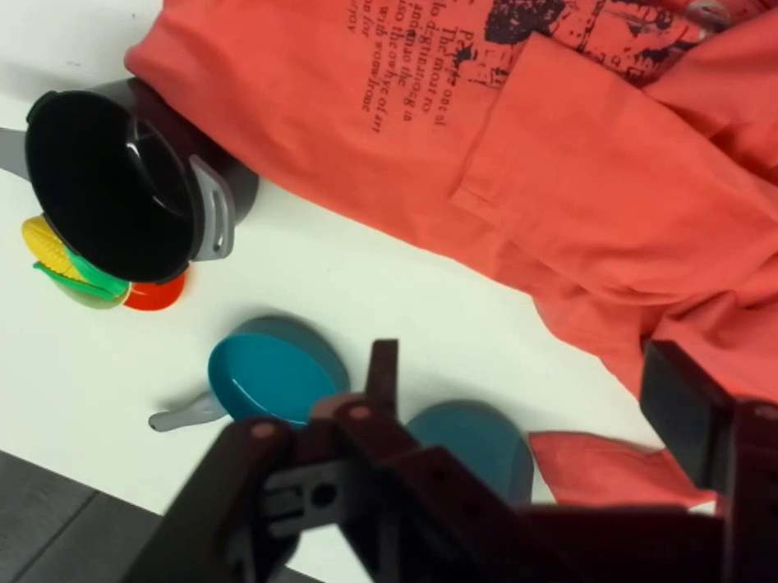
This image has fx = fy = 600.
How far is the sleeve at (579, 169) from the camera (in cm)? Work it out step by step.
Real span: about 16.8 cm
Edges: (491, 111), (743, 276)
Span in pixels = sqrt((743 - 491)^2 + (276 - 111)^2) = 301 px
Depth = focal length * real span / span in pixels = 600 * 16.8 / 301 = 33.5 cm
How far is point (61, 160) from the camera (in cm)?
36.2
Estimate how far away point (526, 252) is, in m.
0.380
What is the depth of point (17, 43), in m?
0.404
